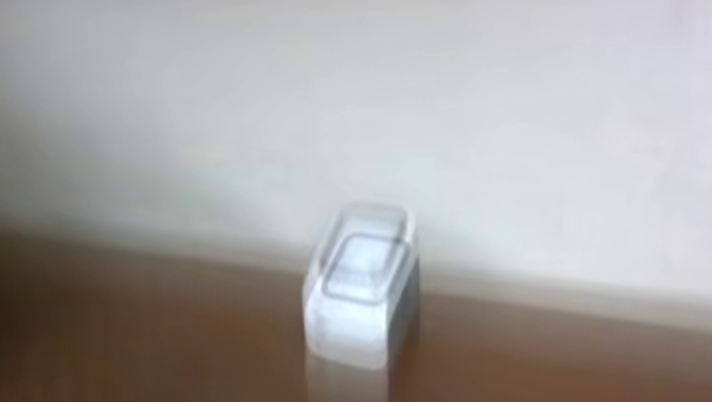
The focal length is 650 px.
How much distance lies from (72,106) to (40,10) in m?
0.116

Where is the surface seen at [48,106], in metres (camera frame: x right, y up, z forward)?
(-0.393, 0.121, 0.802)

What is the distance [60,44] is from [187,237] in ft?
0.910

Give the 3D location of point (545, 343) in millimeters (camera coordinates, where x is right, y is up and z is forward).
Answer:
(183, -139, 636)

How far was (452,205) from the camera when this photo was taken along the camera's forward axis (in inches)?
26.21

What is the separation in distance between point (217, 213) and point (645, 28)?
0.494 meters

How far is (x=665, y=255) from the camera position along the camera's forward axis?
24.09 inches

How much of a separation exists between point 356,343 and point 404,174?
0.178 meters

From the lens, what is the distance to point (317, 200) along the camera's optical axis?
0.723 metres

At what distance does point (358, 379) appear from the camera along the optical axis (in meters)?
0.615

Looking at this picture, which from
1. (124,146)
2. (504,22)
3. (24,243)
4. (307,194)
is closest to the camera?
(504,22)

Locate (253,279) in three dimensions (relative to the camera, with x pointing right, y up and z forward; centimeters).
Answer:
(-12.7, -9.7, 78.2)

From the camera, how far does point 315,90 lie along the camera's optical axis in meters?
0.656

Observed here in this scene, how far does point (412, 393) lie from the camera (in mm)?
593

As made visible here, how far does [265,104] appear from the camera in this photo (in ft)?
2.249

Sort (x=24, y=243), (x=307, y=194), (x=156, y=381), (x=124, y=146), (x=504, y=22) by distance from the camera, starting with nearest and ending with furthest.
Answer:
(x=504, y=22), (x=156, y=381), (x=307, y=194), (x=124, y=146), (x=24, y=243)

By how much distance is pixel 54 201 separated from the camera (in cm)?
88.9

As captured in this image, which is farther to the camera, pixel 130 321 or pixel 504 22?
pixel 130 321

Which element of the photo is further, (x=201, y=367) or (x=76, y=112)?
(x=76, y=112)

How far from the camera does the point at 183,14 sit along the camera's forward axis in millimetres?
667

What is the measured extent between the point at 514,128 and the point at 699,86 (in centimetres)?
14.6

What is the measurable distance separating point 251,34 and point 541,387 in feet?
1.429

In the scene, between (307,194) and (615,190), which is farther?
(307,194)
